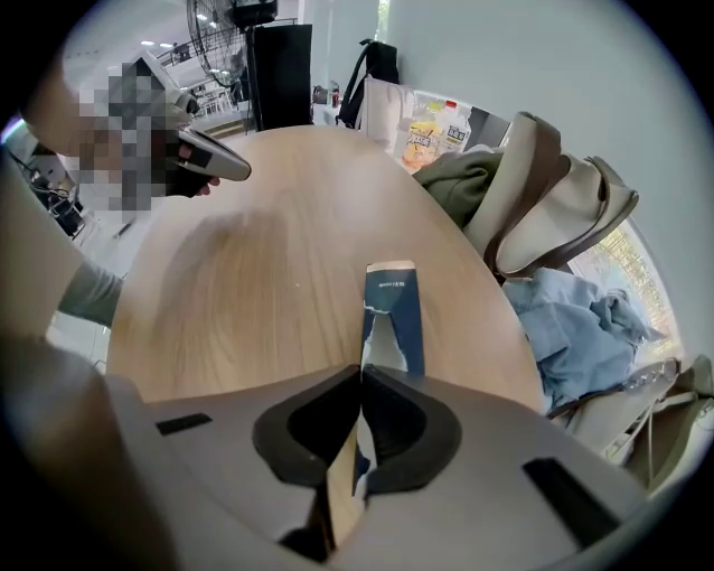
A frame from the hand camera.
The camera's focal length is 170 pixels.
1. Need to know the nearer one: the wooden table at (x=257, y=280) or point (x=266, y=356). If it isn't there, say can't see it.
Point (x=266, y=356)
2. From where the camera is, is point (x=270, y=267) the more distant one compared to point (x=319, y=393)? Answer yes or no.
Yes
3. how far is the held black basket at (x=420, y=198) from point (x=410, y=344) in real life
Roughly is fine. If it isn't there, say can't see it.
can't see it
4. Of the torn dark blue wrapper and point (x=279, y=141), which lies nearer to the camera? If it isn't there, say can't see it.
The torn dark blue wrapper
